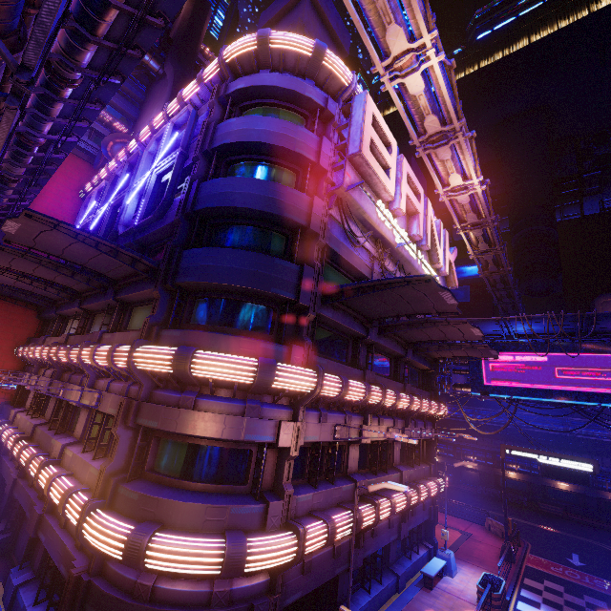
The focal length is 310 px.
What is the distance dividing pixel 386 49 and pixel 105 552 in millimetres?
21183

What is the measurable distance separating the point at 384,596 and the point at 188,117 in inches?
981

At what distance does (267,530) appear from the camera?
28.8 ft

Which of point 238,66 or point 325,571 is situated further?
point 238,66

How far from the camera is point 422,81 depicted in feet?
48.4

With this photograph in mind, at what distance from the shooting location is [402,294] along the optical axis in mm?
11461

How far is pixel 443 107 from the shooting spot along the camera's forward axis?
1630cm

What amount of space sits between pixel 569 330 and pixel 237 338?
24.2 meters

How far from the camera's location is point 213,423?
8969 mm

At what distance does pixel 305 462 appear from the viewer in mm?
11672

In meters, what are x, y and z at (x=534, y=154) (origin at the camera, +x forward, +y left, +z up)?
(65.00, -48.65, 32.20)

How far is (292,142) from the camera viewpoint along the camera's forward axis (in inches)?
482

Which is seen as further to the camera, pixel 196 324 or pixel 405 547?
pixel 405 547

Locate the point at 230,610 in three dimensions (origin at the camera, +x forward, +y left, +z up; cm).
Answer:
(802, 197, -801)

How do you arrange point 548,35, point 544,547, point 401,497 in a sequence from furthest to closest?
1. point 548,35
2. point 544,547
3. point 401,497

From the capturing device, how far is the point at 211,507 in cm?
839

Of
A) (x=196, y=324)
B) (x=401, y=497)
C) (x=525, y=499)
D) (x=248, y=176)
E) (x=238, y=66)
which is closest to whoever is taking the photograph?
(x=196, y=324)

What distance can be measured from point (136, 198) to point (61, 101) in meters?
5.82

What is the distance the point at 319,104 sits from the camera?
43.9 ft

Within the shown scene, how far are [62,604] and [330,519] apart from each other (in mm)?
7784

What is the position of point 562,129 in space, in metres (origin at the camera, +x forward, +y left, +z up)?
(66.06, -55.64, 38.09)

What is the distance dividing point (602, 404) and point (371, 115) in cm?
2413

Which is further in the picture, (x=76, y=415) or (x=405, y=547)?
(x=405, y=547)
